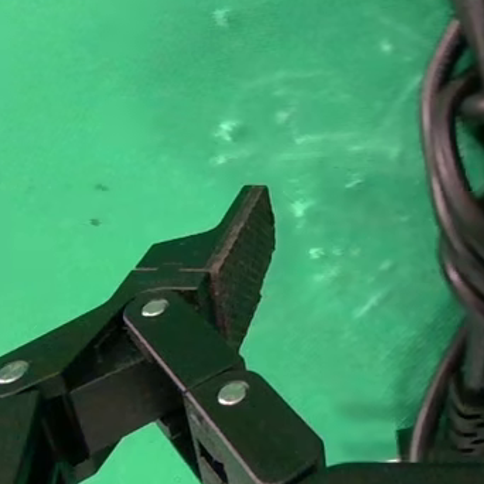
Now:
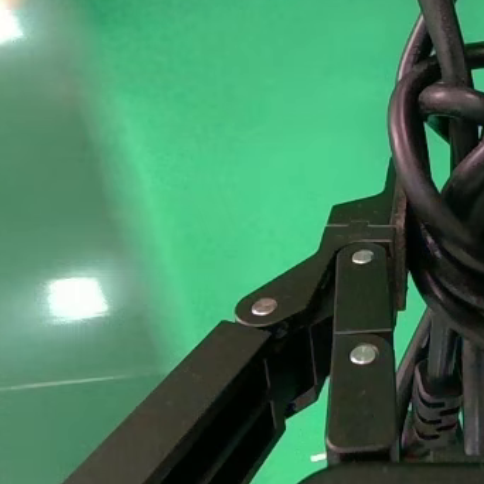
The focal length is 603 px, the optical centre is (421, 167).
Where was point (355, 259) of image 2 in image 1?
on the gripper
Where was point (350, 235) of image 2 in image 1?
on the gripper
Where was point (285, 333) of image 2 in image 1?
on the gripper
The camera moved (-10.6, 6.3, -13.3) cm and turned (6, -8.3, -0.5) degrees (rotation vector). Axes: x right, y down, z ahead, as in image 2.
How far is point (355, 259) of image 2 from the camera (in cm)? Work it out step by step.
Same point in image 1: it moves with the camera, so can't triangulate
Depth by eye ≈ 12.0 cm
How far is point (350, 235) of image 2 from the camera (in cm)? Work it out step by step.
Same point in image 1: it moves with the camera, so can't triangulate
Depth by eye ≈ 12.9 cm
